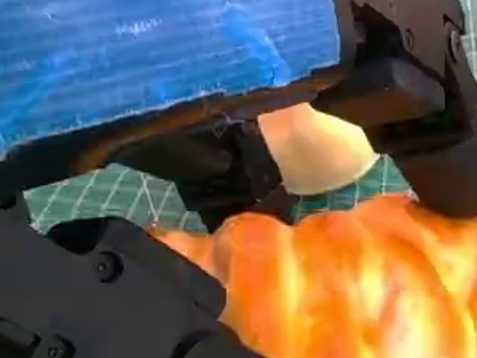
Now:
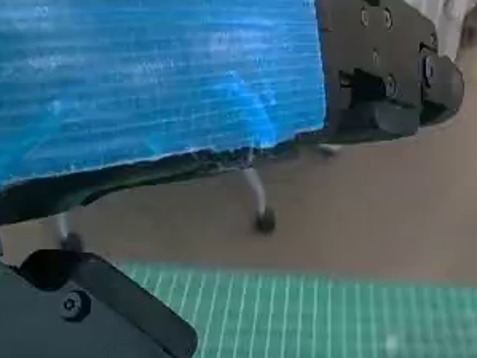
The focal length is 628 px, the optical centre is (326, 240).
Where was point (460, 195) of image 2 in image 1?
out of view
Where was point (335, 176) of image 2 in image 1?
hidden
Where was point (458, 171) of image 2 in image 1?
out of view
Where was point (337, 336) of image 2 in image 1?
out of view
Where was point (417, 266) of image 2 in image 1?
out of view
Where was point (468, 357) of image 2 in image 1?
out of view
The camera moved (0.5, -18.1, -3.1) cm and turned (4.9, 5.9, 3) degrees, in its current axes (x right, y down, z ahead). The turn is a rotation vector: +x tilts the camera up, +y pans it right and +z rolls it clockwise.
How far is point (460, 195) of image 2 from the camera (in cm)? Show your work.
In image 1: out of view, so can't triangulate
Estimated depth ≈ 157.5 cm
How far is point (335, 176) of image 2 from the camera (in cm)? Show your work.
In image 1: hidden, so can't triangulate
Estimated depth ≈ 158.9 cm
